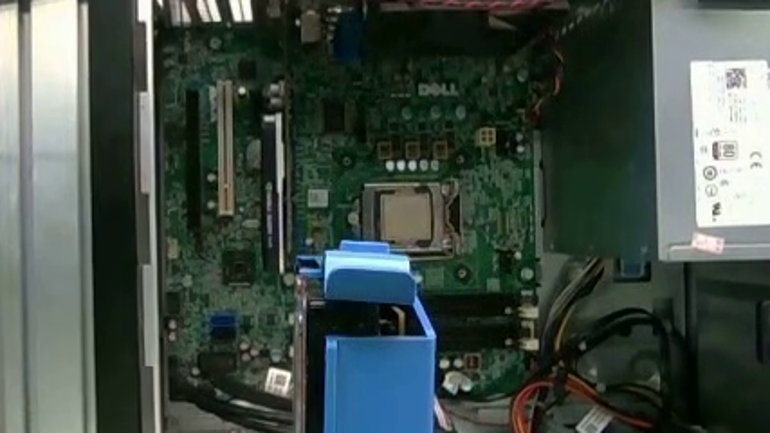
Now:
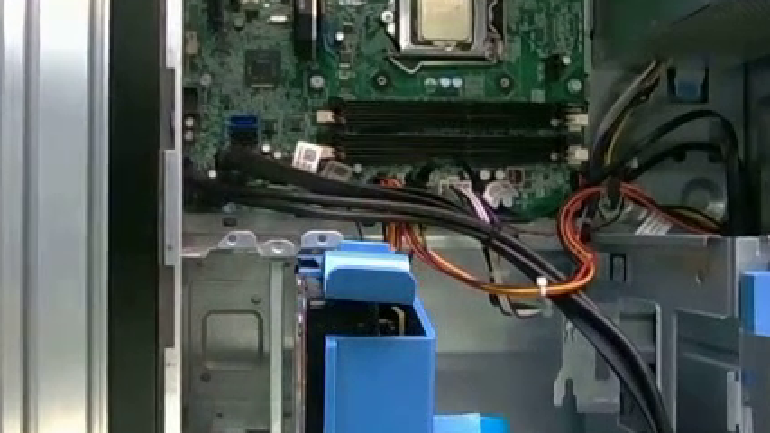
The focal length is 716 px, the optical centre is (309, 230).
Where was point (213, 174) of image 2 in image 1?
[196, 372]
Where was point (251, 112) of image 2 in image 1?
[229, 309]
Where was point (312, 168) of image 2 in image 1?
[282, 392]
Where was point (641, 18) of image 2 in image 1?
[581, 233]
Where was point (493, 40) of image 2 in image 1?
[450, 236]
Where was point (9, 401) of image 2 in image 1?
out of view
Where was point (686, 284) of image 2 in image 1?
out of view
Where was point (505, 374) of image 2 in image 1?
out of view
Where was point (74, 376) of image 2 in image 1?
out of view
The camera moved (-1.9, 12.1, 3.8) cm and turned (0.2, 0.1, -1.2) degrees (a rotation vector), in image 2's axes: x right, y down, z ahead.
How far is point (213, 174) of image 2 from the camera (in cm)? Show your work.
Same point in image 1: (196, 372)
Lens distortion: small
Without the rotation = (196, 372) rotated by (-0.2, -0.1, 1.2) degrees = (192, 372)
Disparity in y = 372 - 174 = 198 px
Pixels from centre = 372 - 230 = 142 px
Depth = (focal length * move down - pixels from centre * move ahead) / disparity = (716 * 12.1 - 142 * 3.8) / 198 = (8663.6 - 539.6) / 198 = 8124 / 198 = 41.0 cm
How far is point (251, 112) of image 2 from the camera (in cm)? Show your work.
Same point in image 1: (229, 309)
Lens distortion: small
Without the rotation = (229, 309) rotated by (-0.2, -0.1, 1.2) degrees = (226, 310)
Disparity in y = 310 - 112 = 198 px
Pixels from centre = 310 - 230 = 80 px
Depth = (focal length * move down - pixels from centre * move ahead) / disparity = (716 * 12.1 - 80 * 3.8) / 198 = (8663.6 - 304) / 198 = 8359.6 / 198 = 42.2 cm
